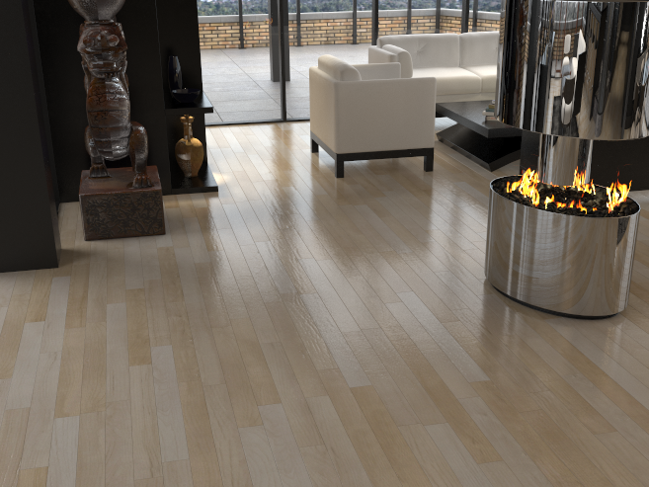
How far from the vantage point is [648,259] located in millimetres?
5105

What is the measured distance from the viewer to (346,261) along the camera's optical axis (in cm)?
514

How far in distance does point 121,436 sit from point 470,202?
3.64 metres

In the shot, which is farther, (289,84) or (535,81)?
(289,84)

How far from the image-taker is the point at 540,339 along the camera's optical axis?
13.4 ft

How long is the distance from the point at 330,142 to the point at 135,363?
3.57m

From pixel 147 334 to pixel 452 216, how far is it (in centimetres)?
255

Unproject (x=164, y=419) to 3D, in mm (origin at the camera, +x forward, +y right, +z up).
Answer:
(3411, -635, -697)

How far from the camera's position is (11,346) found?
4.08 m

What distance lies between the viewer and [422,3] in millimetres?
9255

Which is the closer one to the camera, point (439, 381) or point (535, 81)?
point (439, 381)

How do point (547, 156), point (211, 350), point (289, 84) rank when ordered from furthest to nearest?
1. point (289, 84)
2. point (547, 156)
3. point (211, 350)

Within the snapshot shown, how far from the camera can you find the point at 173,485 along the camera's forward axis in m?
2.98

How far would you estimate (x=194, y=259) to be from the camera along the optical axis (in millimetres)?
5211

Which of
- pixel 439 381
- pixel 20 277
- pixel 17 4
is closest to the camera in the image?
pixel 439 381

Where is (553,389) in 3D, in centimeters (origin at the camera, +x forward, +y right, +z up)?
(360, 96, -61)

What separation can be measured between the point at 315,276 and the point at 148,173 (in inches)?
66.3

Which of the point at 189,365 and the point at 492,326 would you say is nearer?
the point at 189,365

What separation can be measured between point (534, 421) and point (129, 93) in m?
4.07

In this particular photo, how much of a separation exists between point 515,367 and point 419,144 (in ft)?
11.6

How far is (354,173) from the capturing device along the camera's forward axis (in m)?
7.14

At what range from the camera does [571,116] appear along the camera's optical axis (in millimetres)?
4011

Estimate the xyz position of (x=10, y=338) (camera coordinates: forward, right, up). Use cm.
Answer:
(417, -151, -46)
